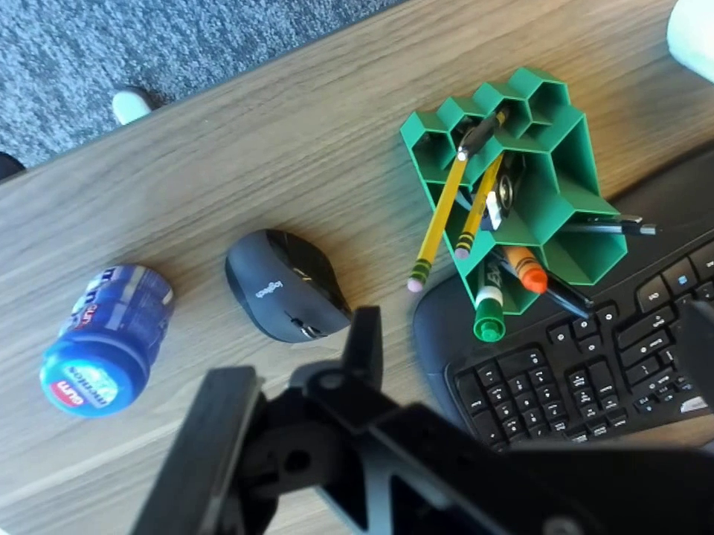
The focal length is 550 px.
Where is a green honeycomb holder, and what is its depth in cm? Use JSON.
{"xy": [576, 160], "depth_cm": 35.3}
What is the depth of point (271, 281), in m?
0.37
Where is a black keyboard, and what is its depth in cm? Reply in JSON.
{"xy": [657, 415], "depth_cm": 48.6}
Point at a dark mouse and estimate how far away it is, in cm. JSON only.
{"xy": [271, 286], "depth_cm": 37.5}
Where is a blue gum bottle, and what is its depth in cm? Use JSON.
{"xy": [107, 334], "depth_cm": 31.7}
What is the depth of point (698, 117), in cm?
40.0
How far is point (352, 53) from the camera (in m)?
0.34
